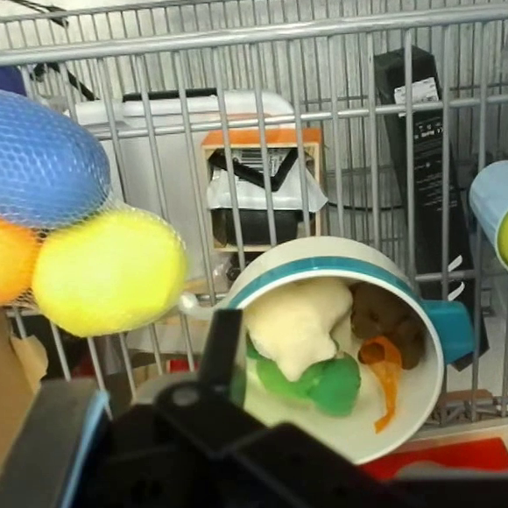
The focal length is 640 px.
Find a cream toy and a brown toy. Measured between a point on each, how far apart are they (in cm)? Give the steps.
Cream toy: pixel (292, 316), depth ≈ 35.5 cm
Brown toy: pixel (382, 316), depth ≈ 36.0 cm
Offset across the image ≈ 5.0 cm
Depth offset = 36.0 - 35.5 = 0.5 cm
Total distance = √(offset across the image² + depth offset²) = √(5.0² + 0.5²) = 5.0 cm
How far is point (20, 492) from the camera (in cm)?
9.1
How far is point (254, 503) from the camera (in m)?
0.090
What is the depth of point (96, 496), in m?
0.102
